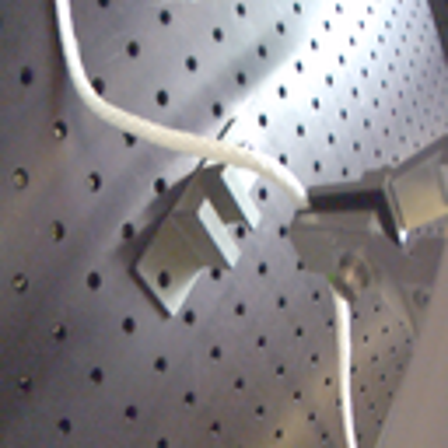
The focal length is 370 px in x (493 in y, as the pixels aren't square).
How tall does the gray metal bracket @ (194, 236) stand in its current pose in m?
0.029 m
